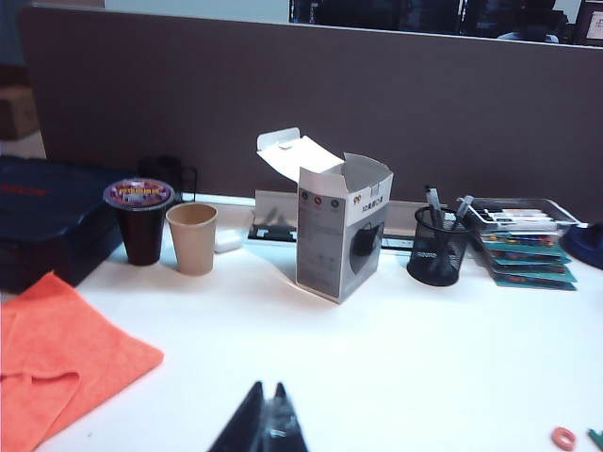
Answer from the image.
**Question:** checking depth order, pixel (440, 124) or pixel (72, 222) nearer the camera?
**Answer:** Pixel (72, 222)

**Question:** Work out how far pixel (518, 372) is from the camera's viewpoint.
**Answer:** 52 centimeters

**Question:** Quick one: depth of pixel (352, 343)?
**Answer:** 55 centimeters

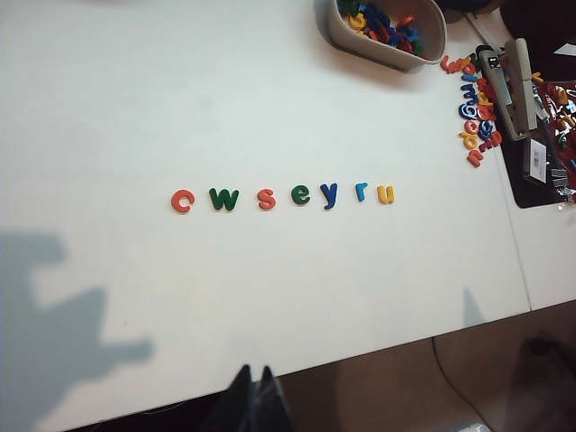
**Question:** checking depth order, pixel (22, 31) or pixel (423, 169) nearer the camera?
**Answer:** Pixel (22, 31)

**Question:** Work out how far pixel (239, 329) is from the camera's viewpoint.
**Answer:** 44 centimeters

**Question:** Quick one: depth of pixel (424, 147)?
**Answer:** 61 centimeters

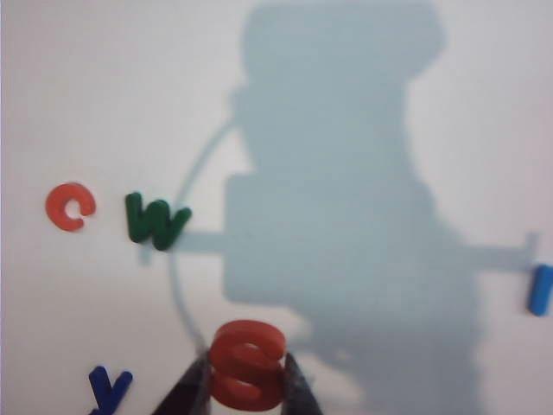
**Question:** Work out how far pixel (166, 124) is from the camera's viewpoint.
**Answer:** 19 centimeters

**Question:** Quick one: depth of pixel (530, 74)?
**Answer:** 17 centimeters

